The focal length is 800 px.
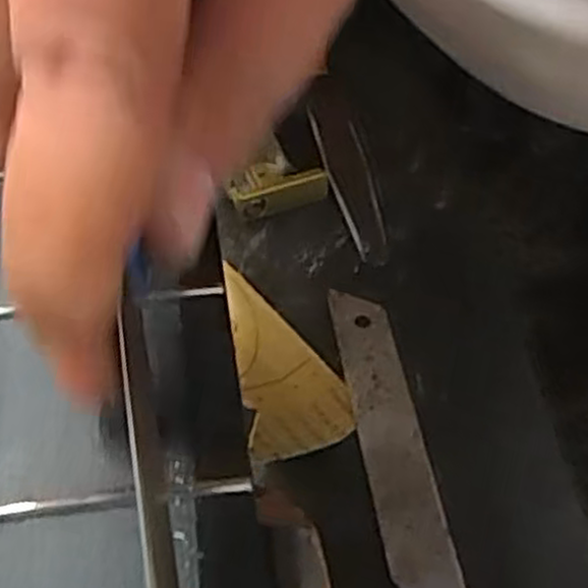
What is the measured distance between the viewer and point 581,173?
1.114 ft

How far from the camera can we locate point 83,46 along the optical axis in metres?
0.09

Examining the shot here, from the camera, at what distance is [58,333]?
9.9 cm

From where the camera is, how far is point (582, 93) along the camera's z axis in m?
0.27
